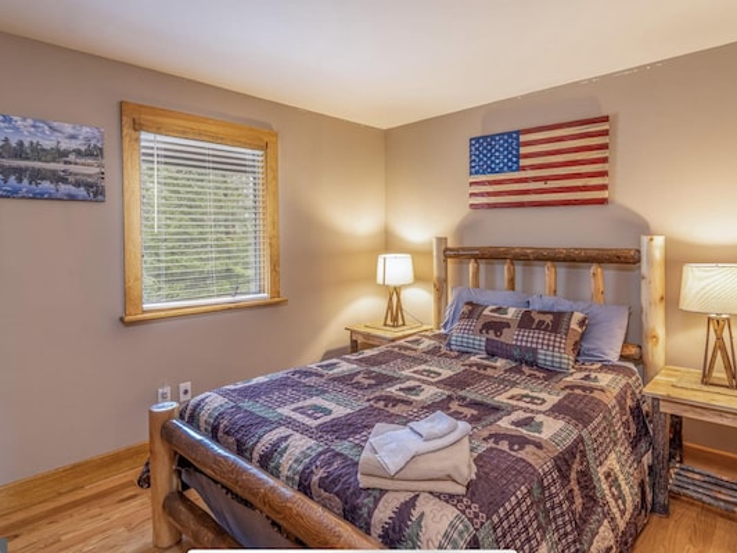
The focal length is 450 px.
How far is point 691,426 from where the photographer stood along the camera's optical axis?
8.55 feet

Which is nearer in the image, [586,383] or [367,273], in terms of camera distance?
[586,383]

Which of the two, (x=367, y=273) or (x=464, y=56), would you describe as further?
(x=367, y=273)

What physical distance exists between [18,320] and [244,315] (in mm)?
1265

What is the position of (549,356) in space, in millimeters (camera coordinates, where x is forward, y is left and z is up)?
(2356, -931, -415)

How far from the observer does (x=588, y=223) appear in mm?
2892

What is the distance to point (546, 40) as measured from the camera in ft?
7.51

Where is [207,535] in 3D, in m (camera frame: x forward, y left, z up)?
(1.61, 0.59, -0.94)

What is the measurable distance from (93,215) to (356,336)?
1996 mm

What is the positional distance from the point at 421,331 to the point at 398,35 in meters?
2.07

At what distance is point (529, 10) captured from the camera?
1.99 meters

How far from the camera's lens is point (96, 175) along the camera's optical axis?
239 centimetres

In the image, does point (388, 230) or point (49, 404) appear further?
point (388, 230)

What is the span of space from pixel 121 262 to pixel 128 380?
0.68 meters

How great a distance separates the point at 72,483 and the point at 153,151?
1.89m

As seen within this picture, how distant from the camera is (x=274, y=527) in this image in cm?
144

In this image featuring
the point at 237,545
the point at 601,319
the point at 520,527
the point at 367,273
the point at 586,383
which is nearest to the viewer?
the point at 520,527

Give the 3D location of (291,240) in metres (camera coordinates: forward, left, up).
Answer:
(3.34, 0.58, 0.27)

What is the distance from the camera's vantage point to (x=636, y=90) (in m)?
2.65

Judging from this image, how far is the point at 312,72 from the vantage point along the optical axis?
8.75ft

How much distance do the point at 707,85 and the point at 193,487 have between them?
10.5 ft

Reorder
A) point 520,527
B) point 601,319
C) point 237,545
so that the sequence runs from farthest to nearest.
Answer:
point 601,319 > point 237,545 > point 520,527

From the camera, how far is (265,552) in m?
1.26
